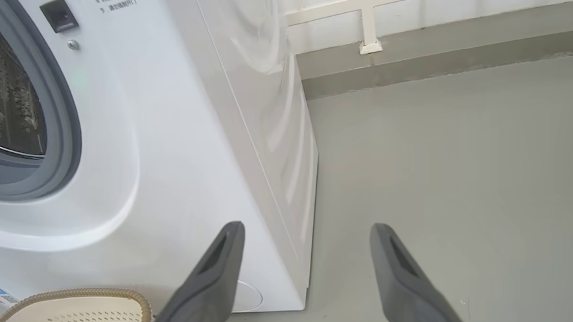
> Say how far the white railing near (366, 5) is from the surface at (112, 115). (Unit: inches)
Somewhere around 35 in.
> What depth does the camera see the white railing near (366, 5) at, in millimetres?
Roughly 980 mm from the viewpoint.
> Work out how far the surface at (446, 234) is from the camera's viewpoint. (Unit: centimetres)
About 53 cm.
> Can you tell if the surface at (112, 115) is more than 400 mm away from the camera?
nope
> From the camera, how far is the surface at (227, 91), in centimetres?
Looks like 30 cm.
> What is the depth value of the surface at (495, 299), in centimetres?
The camera is 43 cm from the surface at (495, 299).
